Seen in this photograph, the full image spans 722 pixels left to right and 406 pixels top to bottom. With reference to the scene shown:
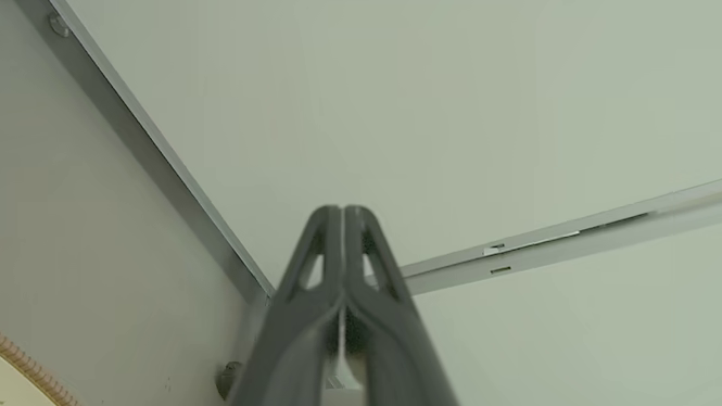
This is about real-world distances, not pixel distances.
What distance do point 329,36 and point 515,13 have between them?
9.15 inches

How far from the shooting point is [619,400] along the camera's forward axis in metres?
1.158

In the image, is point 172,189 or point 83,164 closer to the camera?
point 83,164

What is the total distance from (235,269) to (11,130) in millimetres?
490

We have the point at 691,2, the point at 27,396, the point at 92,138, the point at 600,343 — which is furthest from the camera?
the point at 600,343

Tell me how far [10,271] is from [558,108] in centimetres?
71.8

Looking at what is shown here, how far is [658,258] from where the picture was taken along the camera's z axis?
2.999ft

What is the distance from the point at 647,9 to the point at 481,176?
0.994ft

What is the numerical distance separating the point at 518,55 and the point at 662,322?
621mm

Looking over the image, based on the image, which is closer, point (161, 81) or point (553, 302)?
point (161, 81)

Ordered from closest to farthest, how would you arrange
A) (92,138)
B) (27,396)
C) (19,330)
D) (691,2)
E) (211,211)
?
(27,396)
(19,330)
(691,2)
(92,138)
(211,211)

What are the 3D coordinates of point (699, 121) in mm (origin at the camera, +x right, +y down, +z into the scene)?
(468, -114, 757)

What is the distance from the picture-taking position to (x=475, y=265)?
37.21 inches

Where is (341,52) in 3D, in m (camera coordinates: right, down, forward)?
(-0.025, -0.199, 0.700)

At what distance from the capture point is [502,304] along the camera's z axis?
991mm

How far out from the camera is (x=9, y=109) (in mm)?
622

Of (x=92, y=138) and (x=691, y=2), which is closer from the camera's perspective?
(x=691, y=2)

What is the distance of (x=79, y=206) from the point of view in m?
0.690

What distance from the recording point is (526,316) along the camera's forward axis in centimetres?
100.8

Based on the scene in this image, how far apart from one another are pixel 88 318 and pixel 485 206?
1.954ft

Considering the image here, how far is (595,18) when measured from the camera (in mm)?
671

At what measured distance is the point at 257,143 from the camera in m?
0.789

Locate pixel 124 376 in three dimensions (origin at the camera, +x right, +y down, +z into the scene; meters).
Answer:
(-0.310, 0.228, 0.681)
